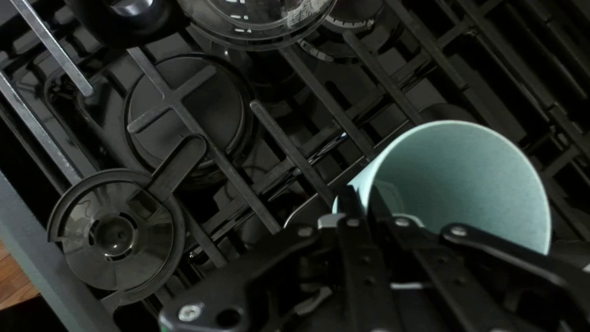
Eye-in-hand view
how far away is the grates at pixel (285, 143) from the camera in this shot 284 mm
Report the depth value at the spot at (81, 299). 275 mm
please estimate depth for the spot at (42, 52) 332 mm
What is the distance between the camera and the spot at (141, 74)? 350 mm
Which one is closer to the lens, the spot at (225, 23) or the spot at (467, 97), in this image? the spot at (225, 23)
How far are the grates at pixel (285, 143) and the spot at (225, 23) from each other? 101 mm
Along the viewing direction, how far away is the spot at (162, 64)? 327 mm
